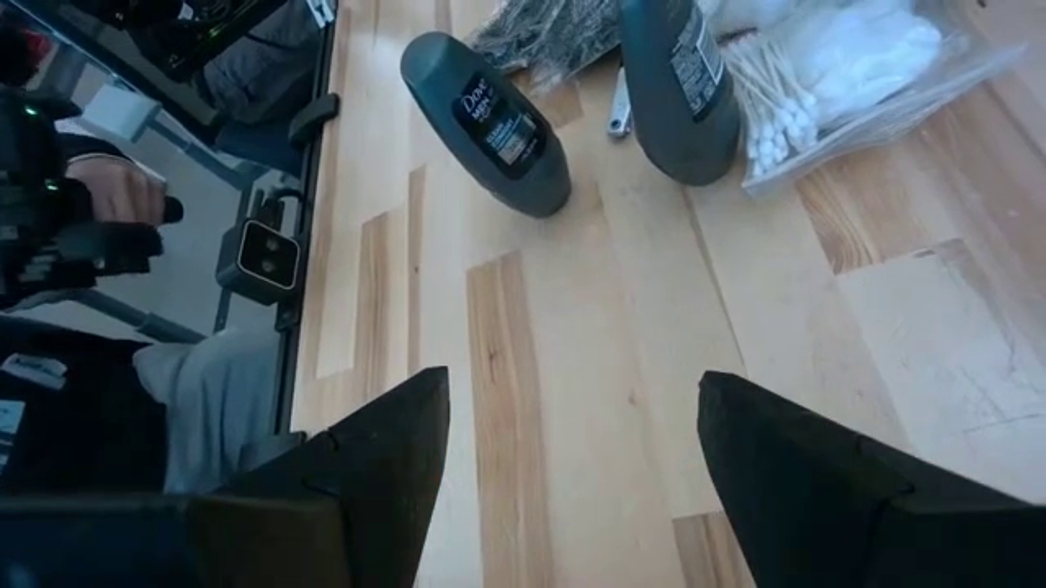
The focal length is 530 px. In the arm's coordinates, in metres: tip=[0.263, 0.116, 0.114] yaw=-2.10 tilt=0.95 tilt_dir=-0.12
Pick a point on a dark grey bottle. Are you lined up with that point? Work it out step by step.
Dark grey bottle: pixel (492, 128)
Where the gripper would land if it went straight down: (712, 475)
Error right in the image ≈ -0.059 m
Error up in the image ≈ 0.149 m
Image right, in the arm's axes = (cos(yaw), sin(yaw)) = (cos(-2.10), sin(-2.10)) = (-0.505, -0.863)
Image up, in the arm's axes = (-sin(yaw), cos(yaw)) = (0.863, -0.505)
Move = error right × image right + error up × image up = -0.059 × (-0.505, -0.863) + 0.149 × (0.863, -0.505) = (0.158, -0.024) m
New position = tip + move = (0.263, 0.116) + (0.158, -0.024) = (0.421, 0.092) m
Distance to move = √(0.158² + (-0.024)²) = 0.160 m
Lined up (within 0.02 m)? 0.160 ≥ 0.02, so no
